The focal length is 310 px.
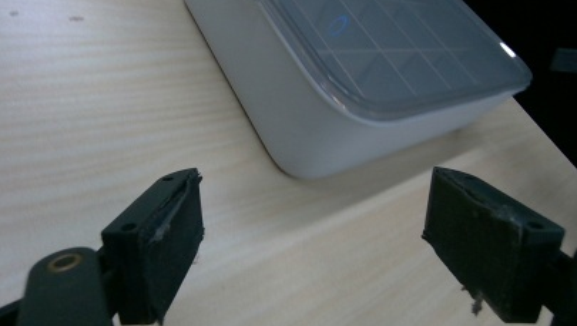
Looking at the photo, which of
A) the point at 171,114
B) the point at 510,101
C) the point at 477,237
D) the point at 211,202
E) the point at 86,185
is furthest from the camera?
the point at 510,101

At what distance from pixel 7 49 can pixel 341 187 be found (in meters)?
0.233

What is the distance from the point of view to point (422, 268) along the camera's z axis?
0.234 m

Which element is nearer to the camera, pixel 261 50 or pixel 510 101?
pixel 261 50

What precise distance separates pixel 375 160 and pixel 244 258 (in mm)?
155

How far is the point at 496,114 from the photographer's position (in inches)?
18.27

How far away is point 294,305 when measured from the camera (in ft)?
0.581

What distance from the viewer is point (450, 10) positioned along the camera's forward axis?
0.349 m

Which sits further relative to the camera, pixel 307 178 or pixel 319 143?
pixel 307 178

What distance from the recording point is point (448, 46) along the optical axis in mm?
318

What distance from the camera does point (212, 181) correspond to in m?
0.197

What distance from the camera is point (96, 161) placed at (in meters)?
0.171

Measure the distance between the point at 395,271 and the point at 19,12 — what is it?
1.008ft

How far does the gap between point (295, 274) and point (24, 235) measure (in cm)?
13.7

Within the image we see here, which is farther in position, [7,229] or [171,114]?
[171,114]

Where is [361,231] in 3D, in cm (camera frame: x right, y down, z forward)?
(5.3, 5.0, 22.8)

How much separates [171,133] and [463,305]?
0.248m

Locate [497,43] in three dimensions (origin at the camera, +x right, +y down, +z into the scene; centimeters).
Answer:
(22.5, -12.9, 32.7)

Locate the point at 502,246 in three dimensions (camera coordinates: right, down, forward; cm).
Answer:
(4.7, 1.8, 6.7)

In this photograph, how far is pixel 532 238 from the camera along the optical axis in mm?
61

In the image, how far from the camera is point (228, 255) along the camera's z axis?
0.578ft

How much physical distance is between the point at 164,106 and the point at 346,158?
130mm

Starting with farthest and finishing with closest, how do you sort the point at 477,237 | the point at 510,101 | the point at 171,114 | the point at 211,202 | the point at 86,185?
1. the point at 510,101
2. the point at 171,114
3. the point at 211,202
4. the point at 86,185
5. the point at 477,237
